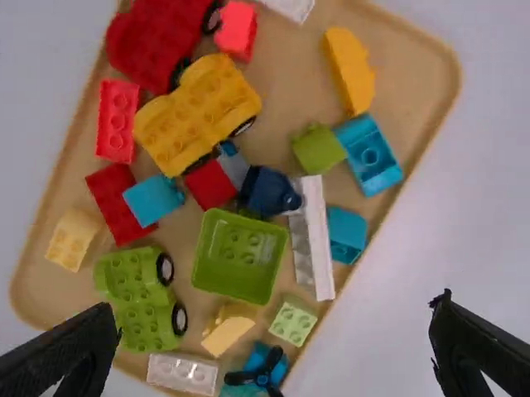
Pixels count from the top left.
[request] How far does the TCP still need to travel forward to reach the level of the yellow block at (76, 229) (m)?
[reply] 0.166 m.
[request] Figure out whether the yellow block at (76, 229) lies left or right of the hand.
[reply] Left.
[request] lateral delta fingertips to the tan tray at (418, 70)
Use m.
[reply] Right by 0.115 m.
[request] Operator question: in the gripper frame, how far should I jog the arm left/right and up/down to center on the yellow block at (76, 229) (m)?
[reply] Left by 0.168 m; down by 0.069 m.
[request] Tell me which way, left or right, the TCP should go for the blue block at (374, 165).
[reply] Right.
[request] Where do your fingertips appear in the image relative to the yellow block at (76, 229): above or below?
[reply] Below.
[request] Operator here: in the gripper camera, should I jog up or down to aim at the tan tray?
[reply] Up.
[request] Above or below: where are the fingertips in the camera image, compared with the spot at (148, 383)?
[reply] Above.
